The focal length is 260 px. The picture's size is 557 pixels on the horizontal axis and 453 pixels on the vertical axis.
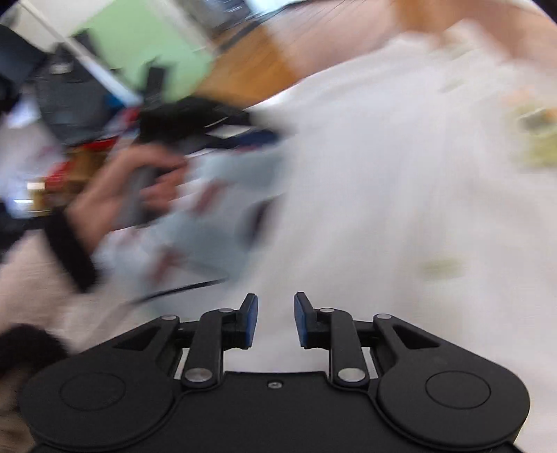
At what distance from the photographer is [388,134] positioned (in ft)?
0.95

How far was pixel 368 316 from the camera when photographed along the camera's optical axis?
0.21 meters

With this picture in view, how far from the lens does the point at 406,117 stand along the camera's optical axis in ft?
0.93

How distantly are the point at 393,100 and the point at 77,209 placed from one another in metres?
0.42

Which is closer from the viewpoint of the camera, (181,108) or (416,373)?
(416,373)

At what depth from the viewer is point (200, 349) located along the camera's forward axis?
0.07 m

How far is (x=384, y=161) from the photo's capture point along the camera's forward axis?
0.28 metres

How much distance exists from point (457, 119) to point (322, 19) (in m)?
0.99

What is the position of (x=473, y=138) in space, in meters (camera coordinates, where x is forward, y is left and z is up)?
(0.229, -0.245, 0.125)

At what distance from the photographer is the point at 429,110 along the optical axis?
10.75 inches

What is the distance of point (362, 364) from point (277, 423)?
0.093 feet

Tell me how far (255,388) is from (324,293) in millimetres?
202

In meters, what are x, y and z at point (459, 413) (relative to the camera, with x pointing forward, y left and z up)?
(0.036, -0.040, -0.037)

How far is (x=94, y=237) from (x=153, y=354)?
21.9 cm

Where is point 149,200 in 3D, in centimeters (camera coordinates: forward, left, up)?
(22.7, 11.7, 3.8)

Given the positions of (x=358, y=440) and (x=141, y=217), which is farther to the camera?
(x=141, y=217)

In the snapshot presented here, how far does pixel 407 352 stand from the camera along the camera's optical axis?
62mm

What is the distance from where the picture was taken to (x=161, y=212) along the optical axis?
0.24 metres

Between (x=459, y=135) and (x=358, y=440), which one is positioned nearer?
(x=358, y=440)

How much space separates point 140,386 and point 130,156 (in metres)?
0.23

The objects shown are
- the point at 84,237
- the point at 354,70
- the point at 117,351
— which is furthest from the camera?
the point at 354,70

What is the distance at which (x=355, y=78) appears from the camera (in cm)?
36.8

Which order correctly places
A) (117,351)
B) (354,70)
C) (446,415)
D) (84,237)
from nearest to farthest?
(446,415) → (117,351) → (84,237) → (354,70)
